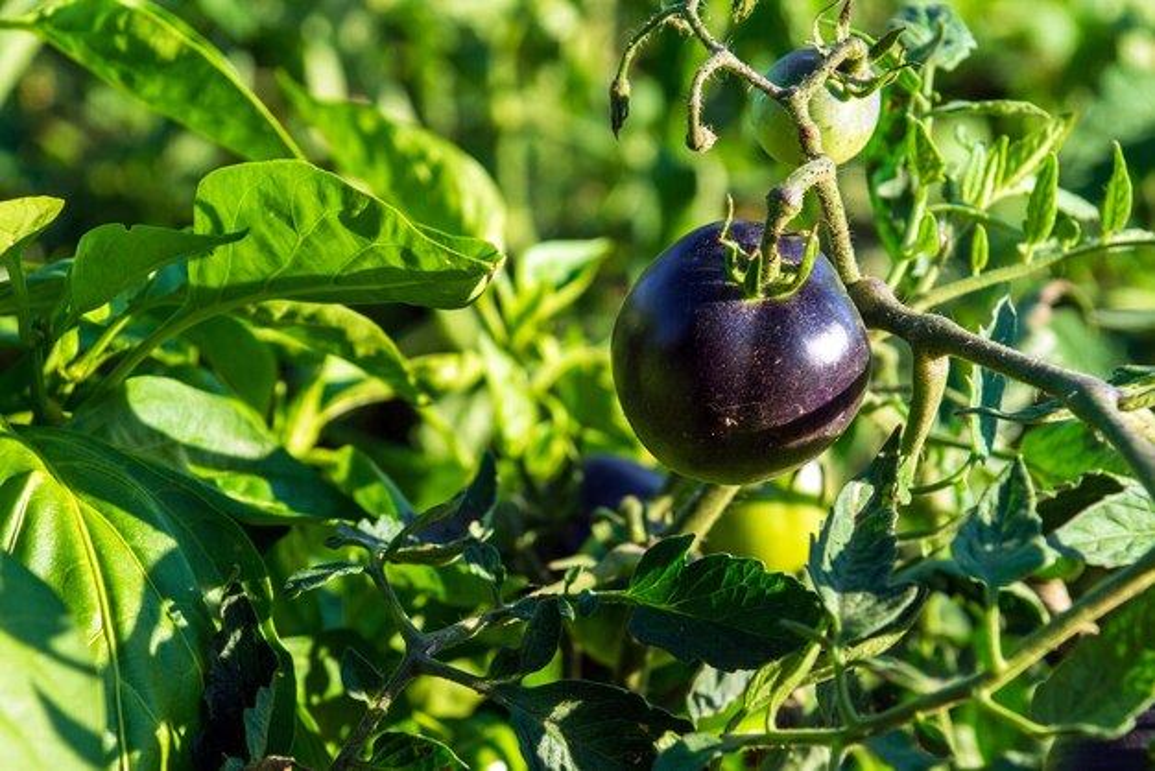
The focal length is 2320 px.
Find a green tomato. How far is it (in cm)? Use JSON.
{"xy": [823, 109], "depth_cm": 49.5}
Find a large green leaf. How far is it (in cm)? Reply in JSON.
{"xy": [325, 246], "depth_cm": 50.9}
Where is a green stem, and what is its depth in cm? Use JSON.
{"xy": [921, 414], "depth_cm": 47.9}
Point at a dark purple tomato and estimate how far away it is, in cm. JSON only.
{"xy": [737, 362], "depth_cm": 46.1}
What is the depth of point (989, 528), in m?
0.427
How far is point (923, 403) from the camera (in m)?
0.478
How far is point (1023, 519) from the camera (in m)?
0.425
